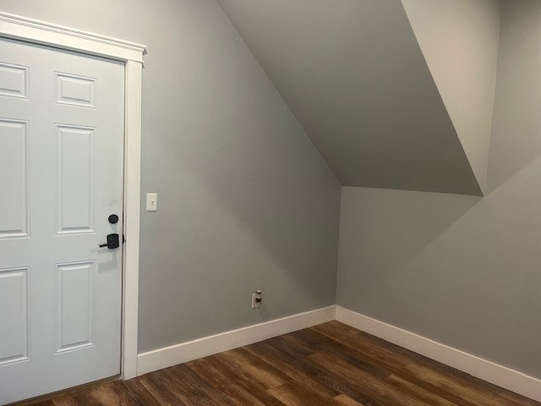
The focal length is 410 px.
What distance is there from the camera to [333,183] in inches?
150

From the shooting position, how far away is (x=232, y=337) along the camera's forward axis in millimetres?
3176

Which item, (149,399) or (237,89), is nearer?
(149,399)

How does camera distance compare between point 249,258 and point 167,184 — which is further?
point 249,258

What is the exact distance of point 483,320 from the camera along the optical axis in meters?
2.88

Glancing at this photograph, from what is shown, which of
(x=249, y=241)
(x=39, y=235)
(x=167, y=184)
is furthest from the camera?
(x=249, y=241)

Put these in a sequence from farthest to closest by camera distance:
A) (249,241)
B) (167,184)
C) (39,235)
(249,241)
(167,184)
(39,235)

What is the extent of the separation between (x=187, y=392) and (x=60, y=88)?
193 cm

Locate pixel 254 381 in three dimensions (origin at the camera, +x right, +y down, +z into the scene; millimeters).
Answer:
(-102, 1163, 2693)

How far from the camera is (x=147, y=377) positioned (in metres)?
2.69

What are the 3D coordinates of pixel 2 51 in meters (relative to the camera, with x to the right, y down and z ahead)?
(-1.39, -0.78, 2.14)

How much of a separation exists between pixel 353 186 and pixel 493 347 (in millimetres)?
1662

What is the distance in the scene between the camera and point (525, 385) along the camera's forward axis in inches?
104

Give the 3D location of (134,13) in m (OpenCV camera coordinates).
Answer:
(-0.83, -1.15, 2.53)

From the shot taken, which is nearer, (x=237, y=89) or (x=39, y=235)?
(x=39, y=235)

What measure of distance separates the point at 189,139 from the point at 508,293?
237cm

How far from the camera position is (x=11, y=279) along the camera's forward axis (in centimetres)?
225

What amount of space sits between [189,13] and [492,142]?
2.21 meters

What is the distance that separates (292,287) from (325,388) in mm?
1058

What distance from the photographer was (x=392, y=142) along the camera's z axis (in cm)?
302

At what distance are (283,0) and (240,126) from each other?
92 centimetres

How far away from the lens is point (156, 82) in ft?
8.70

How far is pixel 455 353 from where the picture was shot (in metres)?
3.02
